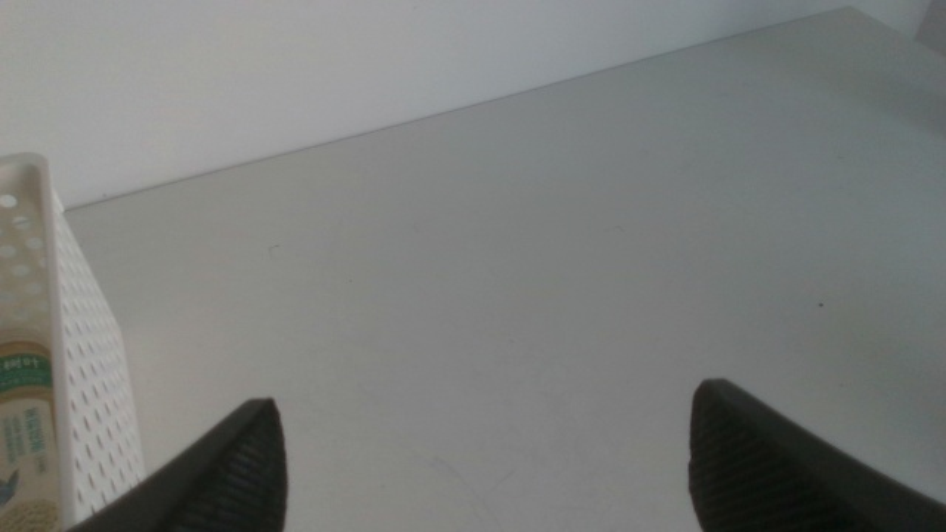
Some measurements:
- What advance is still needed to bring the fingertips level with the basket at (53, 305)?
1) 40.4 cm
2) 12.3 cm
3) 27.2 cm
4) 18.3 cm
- 4
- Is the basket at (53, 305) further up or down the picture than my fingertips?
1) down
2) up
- 2
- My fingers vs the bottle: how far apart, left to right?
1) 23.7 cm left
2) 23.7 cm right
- 1
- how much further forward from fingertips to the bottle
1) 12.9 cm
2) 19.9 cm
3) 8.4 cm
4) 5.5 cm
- 2
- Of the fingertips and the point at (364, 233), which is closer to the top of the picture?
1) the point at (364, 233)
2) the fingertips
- 1
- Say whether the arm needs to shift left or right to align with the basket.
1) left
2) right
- 1
